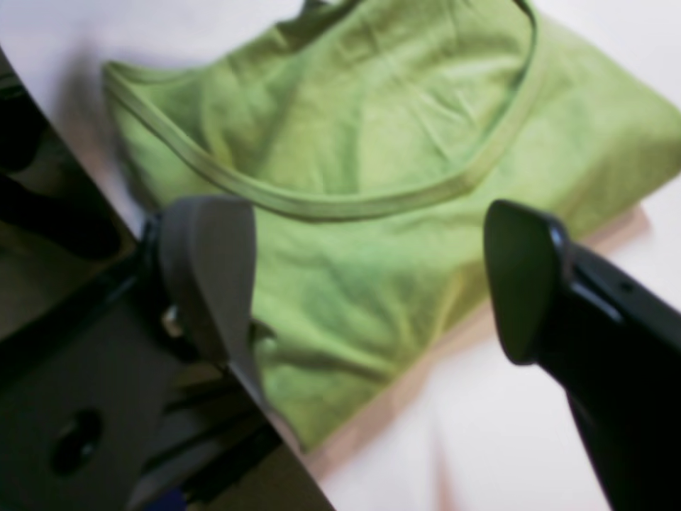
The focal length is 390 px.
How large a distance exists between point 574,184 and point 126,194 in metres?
0.220

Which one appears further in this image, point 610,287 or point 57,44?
point 57,44

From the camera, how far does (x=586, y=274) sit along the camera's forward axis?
65mm

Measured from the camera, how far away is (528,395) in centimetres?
17.3

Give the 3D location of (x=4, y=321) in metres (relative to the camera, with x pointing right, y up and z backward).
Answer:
(-0.916, -0.182, -1.128)

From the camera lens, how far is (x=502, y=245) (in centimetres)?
8.5

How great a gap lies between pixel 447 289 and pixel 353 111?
0.281 ft

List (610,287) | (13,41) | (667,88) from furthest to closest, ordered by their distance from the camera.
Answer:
(13,41) → (667,88) → (610,287)

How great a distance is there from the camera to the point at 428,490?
0.170 meters

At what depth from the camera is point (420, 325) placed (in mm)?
156

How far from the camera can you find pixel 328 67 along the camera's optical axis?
170 mm

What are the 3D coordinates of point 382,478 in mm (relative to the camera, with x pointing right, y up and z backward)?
(19, -100, -173)

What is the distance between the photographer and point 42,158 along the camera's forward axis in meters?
1.172

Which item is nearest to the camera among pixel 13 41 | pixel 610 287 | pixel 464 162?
pixel 610 287

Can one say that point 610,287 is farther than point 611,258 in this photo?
No

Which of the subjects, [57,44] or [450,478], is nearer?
[450,478]

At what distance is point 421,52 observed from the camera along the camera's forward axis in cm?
16.7

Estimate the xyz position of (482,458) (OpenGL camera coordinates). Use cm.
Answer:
(6.4, -9.1, -17.0)

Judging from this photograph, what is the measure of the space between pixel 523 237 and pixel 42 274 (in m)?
1.374

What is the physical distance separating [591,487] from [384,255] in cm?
13.9

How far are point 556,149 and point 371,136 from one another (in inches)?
3.03

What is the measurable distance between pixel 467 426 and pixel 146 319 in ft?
0.499

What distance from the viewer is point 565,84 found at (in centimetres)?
15.8
